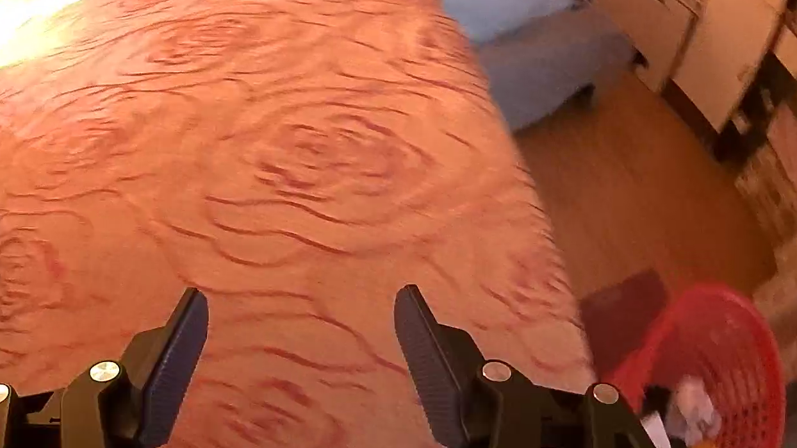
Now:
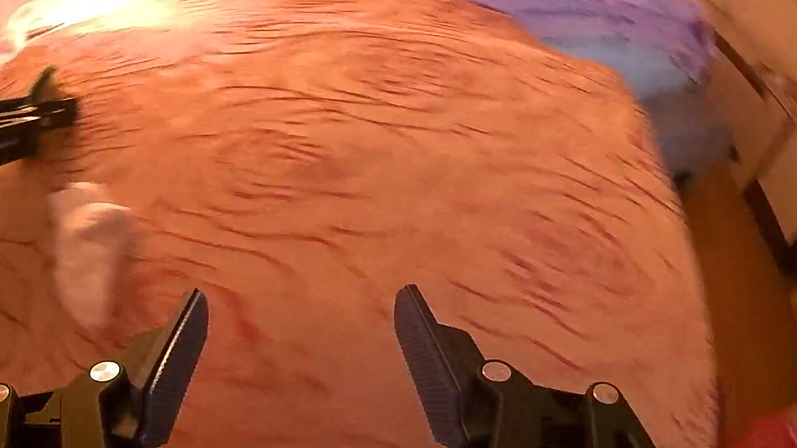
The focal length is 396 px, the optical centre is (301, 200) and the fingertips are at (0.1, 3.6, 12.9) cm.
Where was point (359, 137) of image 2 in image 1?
[145, 106]
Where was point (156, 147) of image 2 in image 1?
[6, 156]
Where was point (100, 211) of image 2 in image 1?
out of view
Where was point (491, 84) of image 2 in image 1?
[270, 32]
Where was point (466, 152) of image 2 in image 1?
[233, 94]
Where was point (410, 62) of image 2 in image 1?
[201, 34]
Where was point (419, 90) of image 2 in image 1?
[202, 54]
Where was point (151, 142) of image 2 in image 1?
[2, 153]
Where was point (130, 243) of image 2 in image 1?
out of view
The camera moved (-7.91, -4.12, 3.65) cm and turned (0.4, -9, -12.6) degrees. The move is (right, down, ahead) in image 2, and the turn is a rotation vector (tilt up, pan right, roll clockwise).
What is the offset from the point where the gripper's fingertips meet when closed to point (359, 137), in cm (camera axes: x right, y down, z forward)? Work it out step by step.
Same point in image 1: (145, 106)
Lens distortion: too large to triangulate
Depth ≈ 21.1 cm
Right of the camera = (x − centre x) × depth / focal length = (359 − 301) × 21.1 / 396 = 3.1 cm
Down from the camera = (y − centre y) × depth / focal length = (137 − 200) × 21.1 / 396 = -3.4 cm
From the fingertips = (right, down, depth) − fingertips = (3.1, -3.4, 21.1) − (0.1, 3.6, 12.9) = (3.0, -7.0, 8.2) cm
Between the fingers? no
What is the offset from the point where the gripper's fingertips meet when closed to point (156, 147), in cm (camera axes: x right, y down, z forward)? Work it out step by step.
Same point in image 1: (6, 156)
Lens distortion: too large to triangulate
Depth ≈ 22.1 cm
Right of the camera ≈ -8.6 cm
Down from the camera ≈ -3.1 cm
From the fingertips = (right, down, depth) − fingertips = (-8.6, -3.1, 22.1) − (0.1, 3.6, 12.9) = (-8.7, -6.7, 9.2) cm
Between the fingers? no
